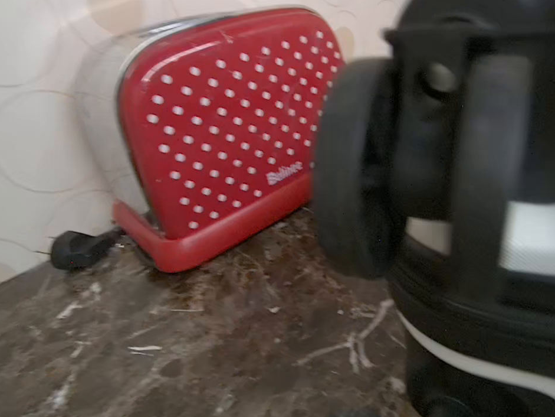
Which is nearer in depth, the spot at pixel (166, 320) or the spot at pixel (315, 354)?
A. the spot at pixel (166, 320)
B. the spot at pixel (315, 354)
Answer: B
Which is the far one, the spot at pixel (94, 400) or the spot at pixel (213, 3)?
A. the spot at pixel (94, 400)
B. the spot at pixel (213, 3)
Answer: B
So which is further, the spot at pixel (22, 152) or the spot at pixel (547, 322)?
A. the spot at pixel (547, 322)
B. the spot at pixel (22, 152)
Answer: B
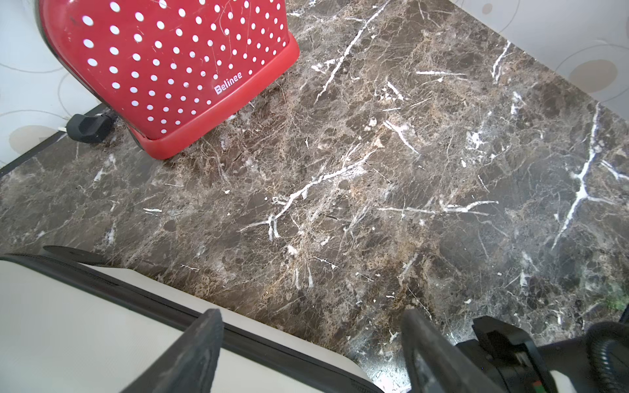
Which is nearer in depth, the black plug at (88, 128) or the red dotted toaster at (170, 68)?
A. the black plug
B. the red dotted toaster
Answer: B
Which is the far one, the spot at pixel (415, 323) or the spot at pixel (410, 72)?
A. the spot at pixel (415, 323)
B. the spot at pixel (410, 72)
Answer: B
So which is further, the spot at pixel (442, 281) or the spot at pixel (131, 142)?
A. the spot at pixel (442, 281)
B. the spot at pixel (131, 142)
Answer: B
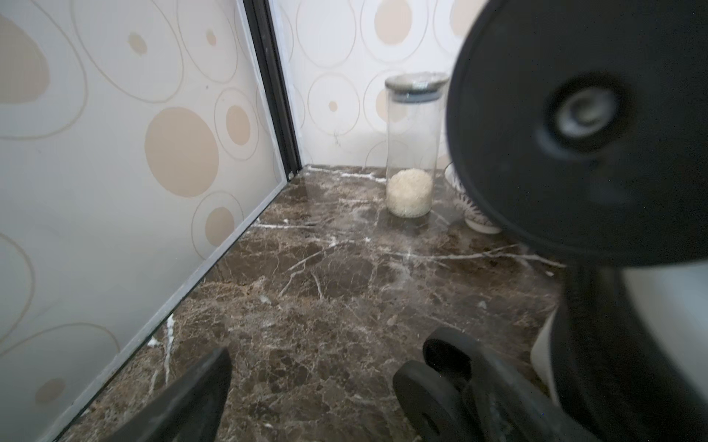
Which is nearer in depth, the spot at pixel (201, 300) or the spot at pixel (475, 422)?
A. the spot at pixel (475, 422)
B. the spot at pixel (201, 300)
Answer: A
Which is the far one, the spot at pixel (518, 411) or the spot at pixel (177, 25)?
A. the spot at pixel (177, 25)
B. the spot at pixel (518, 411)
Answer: A
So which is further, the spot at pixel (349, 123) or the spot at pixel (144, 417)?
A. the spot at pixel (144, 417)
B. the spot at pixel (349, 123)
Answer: B
